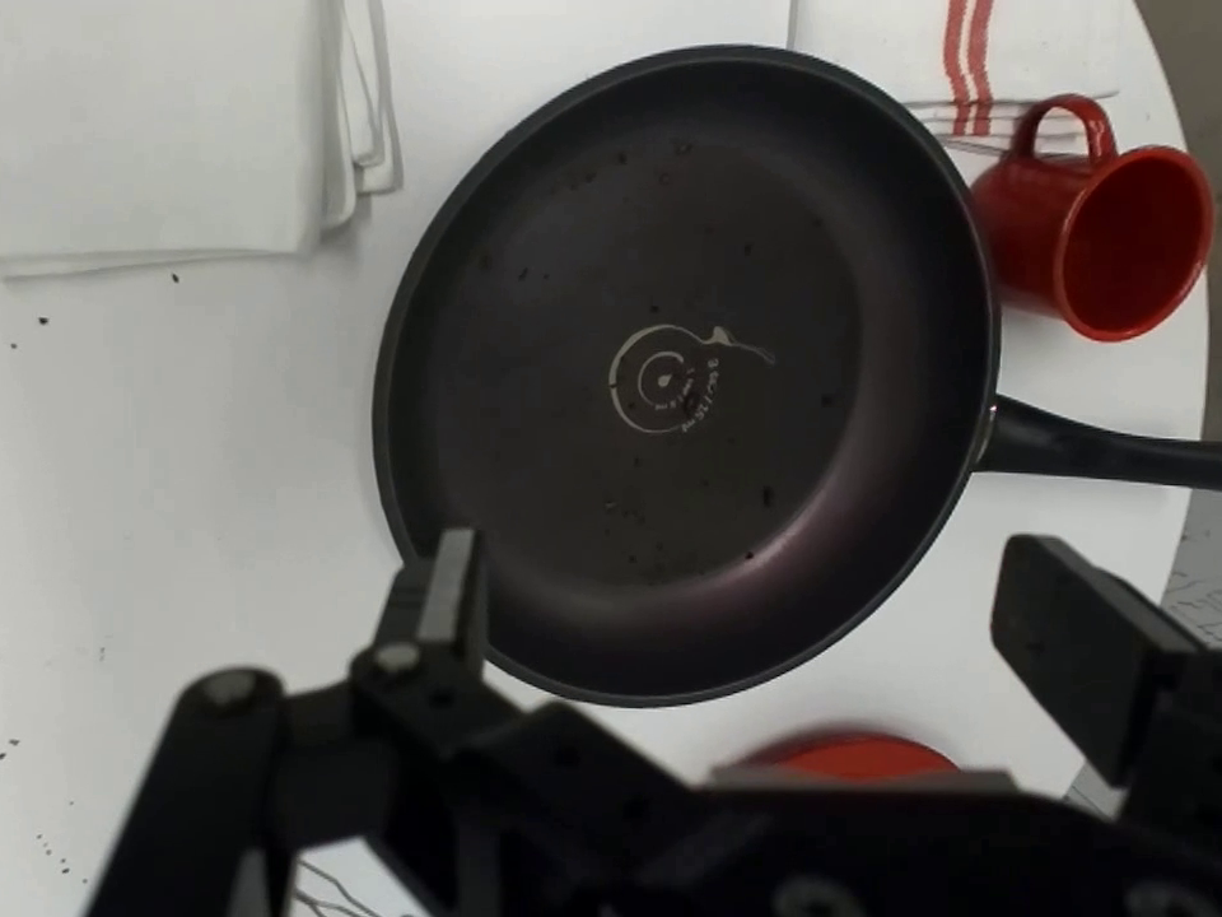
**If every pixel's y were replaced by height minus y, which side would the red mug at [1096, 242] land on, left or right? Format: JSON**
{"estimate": "right"}

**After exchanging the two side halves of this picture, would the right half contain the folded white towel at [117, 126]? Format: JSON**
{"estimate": "yes"}

